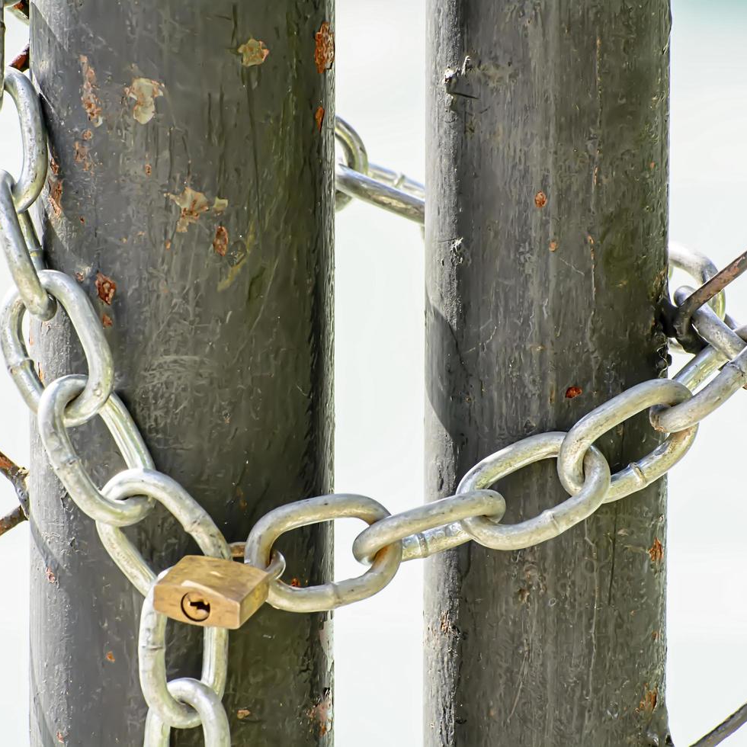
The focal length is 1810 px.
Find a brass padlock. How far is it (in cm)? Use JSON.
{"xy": [210, 591], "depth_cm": 37.8}
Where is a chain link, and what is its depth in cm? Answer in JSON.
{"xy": [27, 136], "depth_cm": 40.1}
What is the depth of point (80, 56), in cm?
40.1
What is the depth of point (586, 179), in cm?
42.6
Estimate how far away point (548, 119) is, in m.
0.423
